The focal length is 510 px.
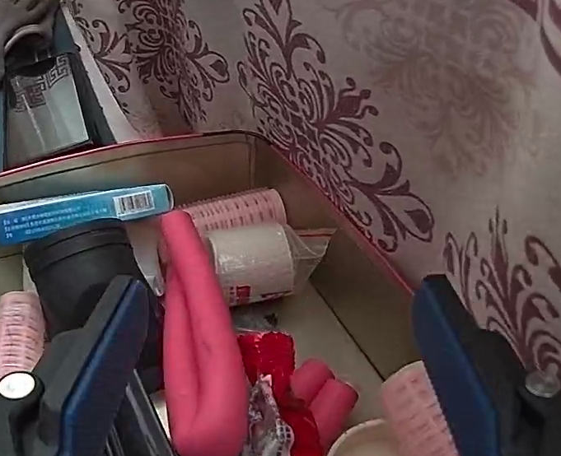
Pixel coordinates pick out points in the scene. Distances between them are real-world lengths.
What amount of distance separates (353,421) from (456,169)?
0.407 feet

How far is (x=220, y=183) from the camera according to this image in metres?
0.298

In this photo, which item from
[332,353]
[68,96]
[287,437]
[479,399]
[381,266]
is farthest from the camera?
[68,96]

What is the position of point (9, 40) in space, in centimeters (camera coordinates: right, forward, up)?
(-27.4, 43.0, 17.9)

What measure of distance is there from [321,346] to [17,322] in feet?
0.471

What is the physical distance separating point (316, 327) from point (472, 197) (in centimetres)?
12.8

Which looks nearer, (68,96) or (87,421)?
(87,421)

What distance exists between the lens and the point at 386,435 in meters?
0.177

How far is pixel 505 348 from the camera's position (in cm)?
8.7

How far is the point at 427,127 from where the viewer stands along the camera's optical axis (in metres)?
0.150

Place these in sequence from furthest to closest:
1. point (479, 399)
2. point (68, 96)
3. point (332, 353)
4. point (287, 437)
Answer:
point (68, 96)
point (332, 353)
point (287, 437)
point (479, 399)

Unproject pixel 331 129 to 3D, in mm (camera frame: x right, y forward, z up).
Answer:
(20, 194, 38)

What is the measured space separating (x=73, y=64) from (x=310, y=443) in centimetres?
40.8

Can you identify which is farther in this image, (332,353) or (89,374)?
(332,353)

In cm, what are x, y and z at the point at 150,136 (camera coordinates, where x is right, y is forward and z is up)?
(-9.3, 34.9, 6.4)

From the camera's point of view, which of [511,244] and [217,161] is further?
[217,161]

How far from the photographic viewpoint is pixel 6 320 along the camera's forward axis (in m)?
0.206

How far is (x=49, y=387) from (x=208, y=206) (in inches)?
7.87

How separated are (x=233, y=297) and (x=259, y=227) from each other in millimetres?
36

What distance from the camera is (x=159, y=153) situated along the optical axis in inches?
10.77

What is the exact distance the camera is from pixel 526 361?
0.412 ft

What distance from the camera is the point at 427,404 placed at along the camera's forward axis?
166 millimetres

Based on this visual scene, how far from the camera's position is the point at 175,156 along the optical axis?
279mm
